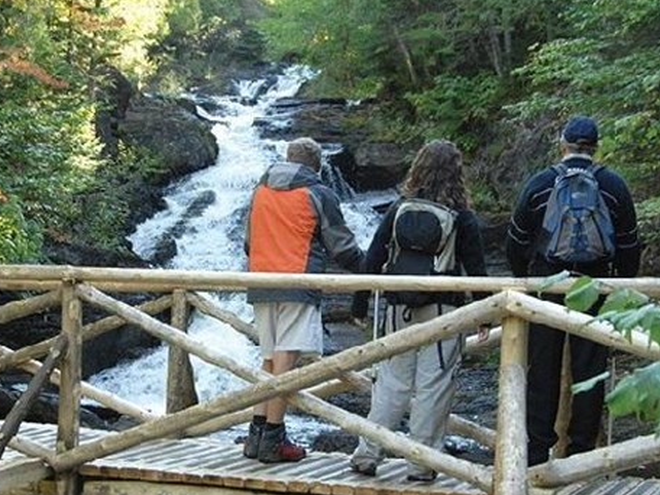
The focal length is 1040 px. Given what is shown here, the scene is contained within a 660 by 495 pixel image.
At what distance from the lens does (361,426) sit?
496 centimetres

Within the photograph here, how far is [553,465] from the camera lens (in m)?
4.43

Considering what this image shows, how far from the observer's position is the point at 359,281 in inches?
198

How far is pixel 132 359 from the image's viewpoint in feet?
54.0

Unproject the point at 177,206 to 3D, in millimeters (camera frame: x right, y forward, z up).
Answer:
(-3406, 23146, 921)

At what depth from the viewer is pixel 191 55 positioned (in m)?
43.4

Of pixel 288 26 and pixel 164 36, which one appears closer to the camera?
pixel 288 26

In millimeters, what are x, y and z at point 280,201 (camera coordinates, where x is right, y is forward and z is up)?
(-268, 5579, 244)

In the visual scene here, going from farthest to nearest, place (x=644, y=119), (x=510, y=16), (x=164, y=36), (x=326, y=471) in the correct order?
(x=164, y=36), (x=510, y=16), (x=644, y=119), (x=326, y=471)

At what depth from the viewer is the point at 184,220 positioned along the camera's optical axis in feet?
72.5

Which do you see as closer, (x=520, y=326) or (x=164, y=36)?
(x=520, y=326)

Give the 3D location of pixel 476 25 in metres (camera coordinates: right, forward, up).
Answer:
(2.96, 21.15, 4.48)

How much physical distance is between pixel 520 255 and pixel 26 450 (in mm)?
2896

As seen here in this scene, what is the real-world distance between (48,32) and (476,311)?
16258mm

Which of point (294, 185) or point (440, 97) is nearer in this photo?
point (294, 185)

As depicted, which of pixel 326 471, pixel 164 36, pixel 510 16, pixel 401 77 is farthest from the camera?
pixel 164 36

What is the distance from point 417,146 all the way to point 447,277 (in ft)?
60.5

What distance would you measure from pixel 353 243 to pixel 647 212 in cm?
589

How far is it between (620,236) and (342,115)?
22426 millimetres

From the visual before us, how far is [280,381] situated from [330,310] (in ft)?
39.7

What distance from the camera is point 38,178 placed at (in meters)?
14.1

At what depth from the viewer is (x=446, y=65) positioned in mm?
23148

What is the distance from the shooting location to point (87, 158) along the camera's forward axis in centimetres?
1629
